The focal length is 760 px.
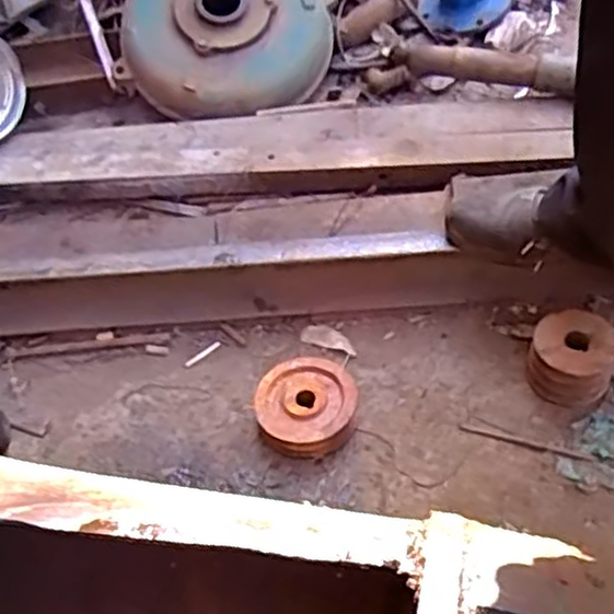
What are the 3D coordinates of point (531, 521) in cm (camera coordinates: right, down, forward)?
(23.6, 22.6, 76.4)

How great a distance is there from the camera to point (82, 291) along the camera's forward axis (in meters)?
0.98

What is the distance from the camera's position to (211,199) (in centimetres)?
110.4

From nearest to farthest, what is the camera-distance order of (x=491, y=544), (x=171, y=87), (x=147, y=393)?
(x=491, y=544) < (x=147, y=393) < (x=171, y=87)

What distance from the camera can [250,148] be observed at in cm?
111.3

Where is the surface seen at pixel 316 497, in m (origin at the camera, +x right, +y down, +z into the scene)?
(0.012, 0.208, 0.808)

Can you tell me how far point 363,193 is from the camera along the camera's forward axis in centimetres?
107.5

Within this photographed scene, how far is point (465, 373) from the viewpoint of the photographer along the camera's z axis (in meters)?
0.89

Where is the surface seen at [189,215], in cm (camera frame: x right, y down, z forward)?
(-16.0, -12.4, 107.8)

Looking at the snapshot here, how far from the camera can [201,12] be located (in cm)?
117.2

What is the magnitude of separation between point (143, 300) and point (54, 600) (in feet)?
1.33

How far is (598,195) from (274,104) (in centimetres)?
64.1

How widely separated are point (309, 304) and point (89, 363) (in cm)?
28.4

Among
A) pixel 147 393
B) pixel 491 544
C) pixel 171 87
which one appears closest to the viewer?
pixel 491 544

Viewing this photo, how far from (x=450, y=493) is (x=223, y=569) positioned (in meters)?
0.27

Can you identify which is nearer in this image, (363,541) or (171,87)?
(363,541)

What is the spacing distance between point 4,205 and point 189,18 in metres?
0.39

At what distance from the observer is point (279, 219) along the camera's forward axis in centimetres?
103.9

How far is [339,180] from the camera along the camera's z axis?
1.08 meters

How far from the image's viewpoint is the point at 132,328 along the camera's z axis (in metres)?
0.97

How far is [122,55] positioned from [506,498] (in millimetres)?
876

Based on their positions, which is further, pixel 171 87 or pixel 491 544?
pixel 171 87
